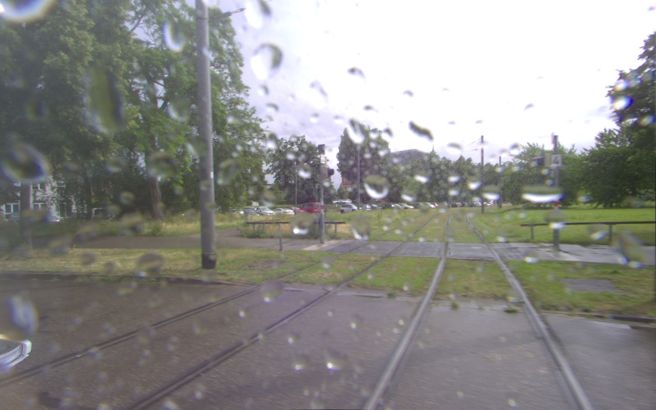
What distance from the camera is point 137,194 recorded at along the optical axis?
28.5 metres

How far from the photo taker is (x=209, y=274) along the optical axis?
732 cm

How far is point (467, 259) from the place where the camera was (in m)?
9.59

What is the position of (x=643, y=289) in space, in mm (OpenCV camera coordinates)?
(5376, 1287, 5729)

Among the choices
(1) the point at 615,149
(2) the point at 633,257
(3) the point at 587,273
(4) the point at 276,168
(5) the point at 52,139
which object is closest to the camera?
(3) the point at 587,273

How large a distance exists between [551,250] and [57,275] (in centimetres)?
1370

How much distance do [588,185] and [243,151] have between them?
38.2 meters

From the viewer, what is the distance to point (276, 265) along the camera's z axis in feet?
28.0

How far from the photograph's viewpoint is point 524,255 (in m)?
9.62

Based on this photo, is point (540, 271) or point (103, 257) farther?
point (103, 257)

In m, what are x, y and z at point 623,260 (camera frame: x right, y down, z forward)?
(7.70, 1.23, 8.76)

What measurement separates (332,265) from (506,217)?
1116 inches

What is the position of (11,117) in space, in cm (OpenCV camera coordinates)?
(-850, -243, 899)

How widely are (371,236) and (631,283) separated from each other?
1048 cm

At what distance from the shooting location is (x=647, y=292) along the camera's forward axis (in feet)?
18.0

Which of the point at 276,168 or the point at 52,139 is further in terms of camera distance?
the point at 276,168

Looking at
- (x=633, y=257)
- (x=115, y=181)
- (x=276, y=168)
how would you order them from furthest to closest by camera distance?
(x=276, y=168) → (x=115, y=181) → (x=633, y=257)

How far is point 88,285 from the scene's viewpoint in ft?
22.7

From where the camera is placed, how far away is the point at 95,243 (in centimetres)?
1402

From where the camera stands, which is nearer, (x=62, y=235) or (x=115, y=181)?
(x=62, y=235)

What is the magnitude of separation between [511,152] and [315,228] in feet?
134

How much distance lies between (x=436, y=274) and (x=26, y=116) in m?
11.4

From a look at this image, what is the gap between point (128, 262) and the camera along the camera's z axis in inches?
346
